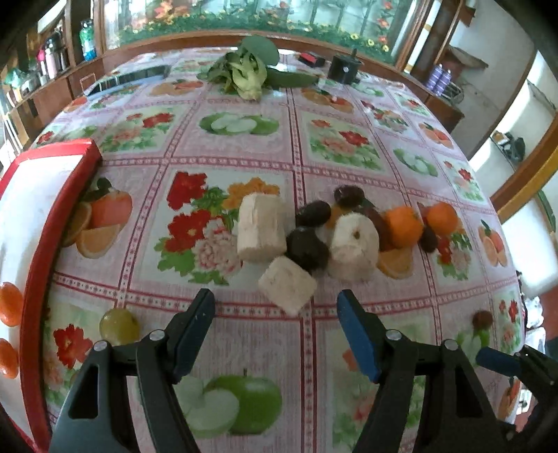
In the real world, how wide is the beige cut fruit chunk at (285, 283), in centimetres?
Close to 2.7 centimetres.
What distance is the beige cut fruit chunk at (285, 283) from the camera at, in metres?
The depth is 0.109 metres.
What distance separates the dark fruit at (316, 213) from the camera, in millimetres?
147 millimetres from the camera.
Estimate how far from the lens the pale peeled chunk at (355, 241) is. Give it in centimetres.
Looks like 11.7 centimetres.
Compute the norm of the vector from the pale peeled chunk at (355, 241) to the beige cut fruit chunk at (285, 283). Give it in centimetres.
Around 4.6 centimetres, point to point.
